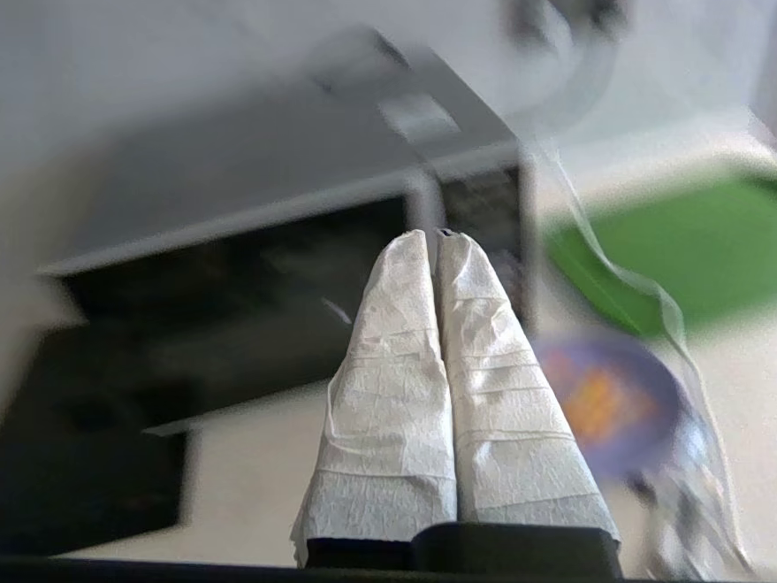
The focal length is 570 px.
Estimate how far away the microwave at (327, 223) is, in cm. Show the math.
Actual size ≈ 45.5 cm
Edge pixels: (71, 299), (521, 167)
Size in pixels = √((521 − 71)² + (299 − 167)²) = 469 px
Distance from the camera = focal length × actual size ÷ size in pixels = 570 × 45.5 ÷ 469 = 55.3 cm
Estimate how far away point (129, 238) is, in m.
0.54
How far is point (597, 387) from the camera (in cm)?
64.3
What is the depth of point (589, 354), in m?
0.67
